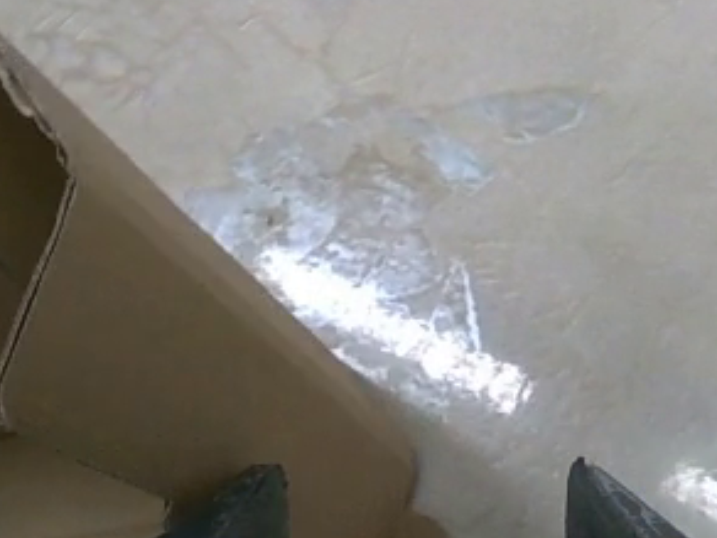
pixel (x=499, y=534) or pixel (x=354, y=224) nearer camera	Pixel (x=499, y=534)
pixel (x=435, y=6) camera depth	25.5 centimetres
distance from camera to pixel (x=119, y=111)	27.8 centimetres
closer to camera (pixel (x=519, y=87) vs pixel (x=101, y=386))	Pixel (x=101, y=386)
